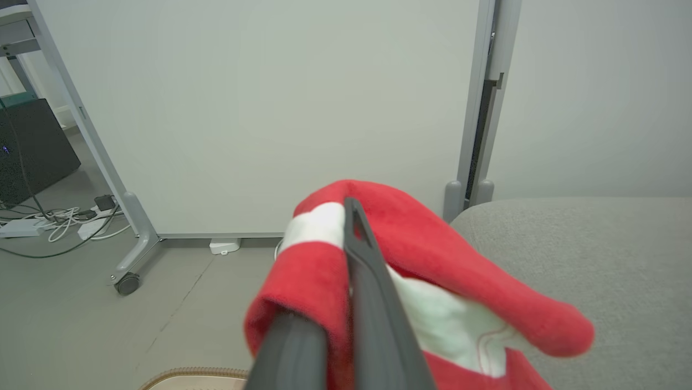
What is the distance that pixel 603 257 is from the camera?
0.972 feet

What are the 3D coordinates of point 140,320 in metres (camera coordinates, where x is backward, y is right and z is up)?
(-0.690, -0.546, -0.333)

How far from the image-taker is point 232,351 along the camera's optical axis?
608 mm

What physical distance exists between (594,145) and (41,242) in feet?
6.213

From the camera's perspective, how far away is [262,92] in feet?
2.032

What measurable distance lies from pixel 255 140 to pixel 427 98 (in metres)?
0.429

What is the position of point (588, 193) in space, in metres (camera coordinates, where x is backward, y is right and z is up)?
(-0.696, 0.641, 0.003)

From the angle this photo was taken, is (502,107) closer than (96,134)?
Yes

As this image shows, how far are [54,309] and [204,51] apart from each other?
2.834 feet

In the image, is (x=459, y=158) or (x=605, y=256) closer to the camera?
(x=605, y=256)

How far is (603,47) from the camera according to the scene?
51.8 cm

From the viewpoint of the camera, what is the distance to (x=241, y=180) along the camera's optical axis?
2.459 ft

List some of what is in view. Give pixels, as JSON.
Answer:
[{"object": "garment", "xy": [434, 244]}]

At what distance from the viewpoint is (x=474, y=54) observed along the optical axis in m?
0.551

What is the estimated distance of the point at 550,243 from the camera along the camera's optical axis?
1.086ft

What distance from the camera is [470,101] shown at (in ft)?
1.975

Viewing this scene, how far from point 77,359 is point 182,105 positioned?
2.183ft

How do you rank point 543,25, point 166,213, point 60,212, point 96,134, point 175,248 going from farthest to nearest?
point 60,212 → point 175,248 → point 166,213 → point 96,134 → point 543,25
